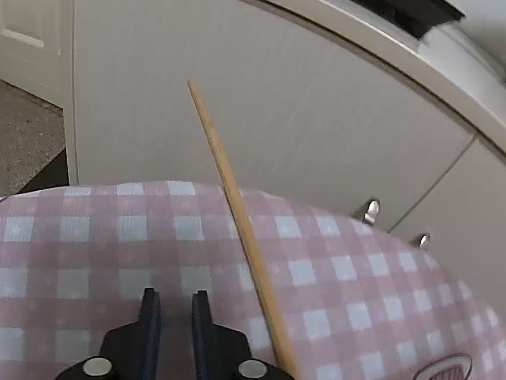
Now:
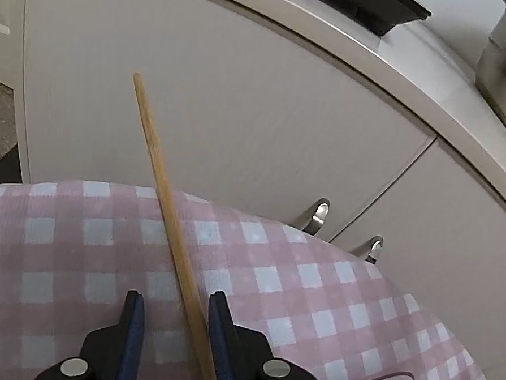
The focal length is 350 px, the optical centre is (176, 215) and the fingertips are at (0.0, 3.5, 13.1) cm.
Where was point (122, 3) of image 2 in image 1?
[172, 11]
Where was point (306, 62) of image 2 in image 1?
[351, 64]
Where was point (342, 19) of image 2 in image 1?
[382, 22]
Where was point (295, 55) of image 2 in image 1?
[339, 57]
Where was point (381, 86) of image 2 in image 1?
[422, 84]
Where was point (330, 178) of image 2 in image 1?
[381, 176]
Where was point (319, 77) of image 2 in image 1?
[363, 78]
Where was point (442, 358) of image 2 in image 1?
[494, 341]
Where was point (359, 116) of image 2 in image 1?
[404, 114]
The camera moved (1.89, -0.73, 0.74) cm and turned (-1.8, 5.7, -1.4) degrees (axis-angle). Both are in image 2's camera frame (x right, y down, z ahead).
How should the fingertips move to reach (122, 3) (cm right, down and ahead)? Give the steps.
Match in image 1: (172, 11)
Lens distortion: too large to triangulate
Depth by eye: about 23.8 cm
Right of the camera: about -4.2 cm
Down from the camera: about -16.7 cm
Offset = (right, down, depth) - fingertips = (-4.2, -16.7, 23.8) - (0.0, 3.5, 13.1) = (-4.2, -20.2, 10.7) cm
Would closing now pinch that exact spot? no
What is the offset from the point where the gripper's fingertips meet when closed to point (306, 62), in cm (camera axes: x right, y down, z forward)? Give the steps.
Match in image 1: (351, 64)
Lens distortion: too large to triangulate
Depth by eye: about 21.3 cm
Right of the camera: about 9.0 cm
Down from the camera: about -10.5 cm
Offset = (right, down, depth) - fingertips = (9.0, -10.5, 21.3) - (0.0, 3.5, 13.1) = (9.0, -14.0, 8.2) cm
Would closing now pinch that exact spot? no
